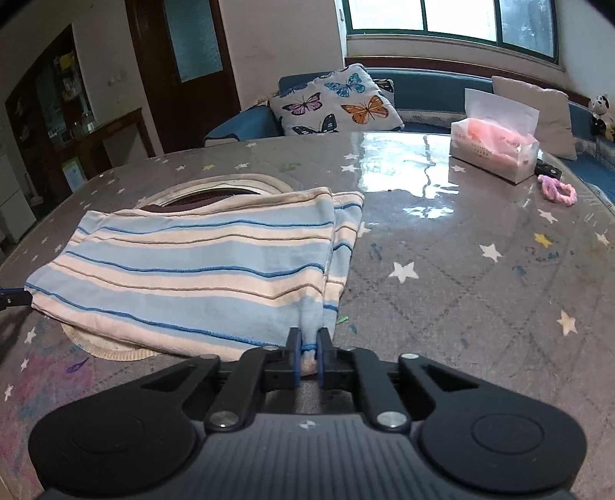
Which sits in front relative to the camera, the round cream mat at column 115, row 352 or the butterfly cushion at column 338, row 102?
the round cream mat
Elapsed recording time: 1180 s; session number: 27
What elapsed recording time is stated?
The stated elapsed recording time is 1180 s.
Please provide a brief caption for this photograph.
Gripper holding a cloth on a table
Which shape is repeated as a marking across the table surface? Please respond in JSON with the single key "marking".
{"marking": "stars"}
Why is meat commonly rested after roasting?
Resting allows the juices to redistribute, so that less liquid is lost when the meat is carved.
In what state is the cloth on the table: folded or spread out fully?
Folded
